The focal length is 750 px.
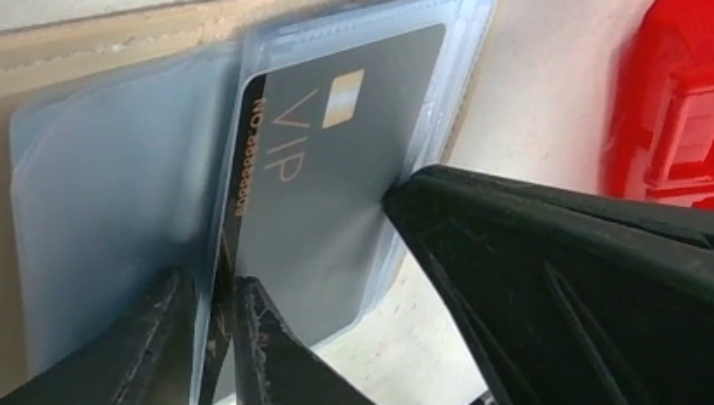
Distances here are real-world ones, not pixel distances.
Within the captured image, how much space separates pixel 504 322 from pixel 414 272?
4.05 inches

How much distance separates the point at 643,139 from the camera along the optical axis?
0.388 m

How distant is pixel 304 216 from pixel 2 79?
0.079 metres

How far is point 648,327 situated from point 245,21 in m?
0.101

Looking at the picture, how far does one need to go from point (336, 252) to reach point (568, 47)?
0.144 m

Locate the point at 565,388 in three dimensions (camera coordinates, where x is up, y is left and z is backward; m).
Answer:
(-0.040, -0.044, -0.172)

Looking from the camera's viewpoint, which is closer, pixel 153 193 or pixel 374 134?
pixel 153 193

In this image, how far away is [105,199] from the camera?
0.383ft

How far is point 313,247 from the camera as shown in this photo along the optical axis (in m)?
0.170

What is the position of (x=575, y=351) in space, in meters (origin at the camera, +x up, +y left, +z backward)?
(-0.032, -0.046, -0.169)

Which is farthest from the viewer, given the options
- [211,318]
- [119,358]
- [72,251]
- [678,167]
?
[678,167]

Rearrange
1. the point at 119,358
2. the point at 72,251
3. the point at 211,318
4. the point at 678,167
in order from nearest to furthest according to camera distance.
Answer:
the point at 119,358
the point at 72,251
the point at 211,318
the point at 678,167

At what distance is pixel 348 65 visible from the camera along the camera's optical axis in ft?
0.474

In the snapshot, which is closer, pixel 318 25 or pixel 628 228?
pixel 318 25

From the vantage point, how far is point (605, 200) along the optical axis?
0.561ft

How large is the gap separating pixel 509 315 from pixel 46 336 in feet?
0.329

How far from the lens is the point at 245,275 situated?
0.504ft

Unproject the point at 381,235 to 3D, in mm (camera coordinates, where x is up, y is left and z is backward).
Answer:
(-8, -5, -192)

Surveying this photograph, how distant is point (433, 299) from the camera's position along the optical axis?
319mm

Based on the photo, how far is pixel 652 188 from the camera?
42.3 cm

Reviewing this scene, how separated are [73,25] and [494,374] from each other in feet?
0.392

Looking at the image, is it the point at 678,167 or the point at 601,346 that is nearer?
the point at 601,346

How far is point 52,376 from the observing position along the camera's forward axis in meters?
0.087
